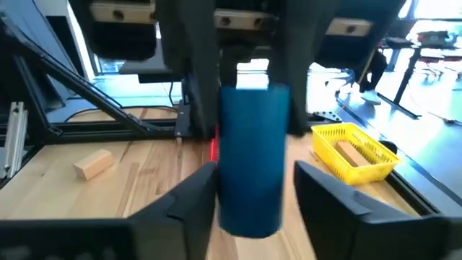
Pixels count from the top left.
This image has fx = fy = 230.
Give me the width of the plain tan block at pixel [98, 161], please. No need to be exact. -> 4 cm
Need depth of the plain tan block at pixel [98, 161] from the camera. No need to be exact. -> 45 cm
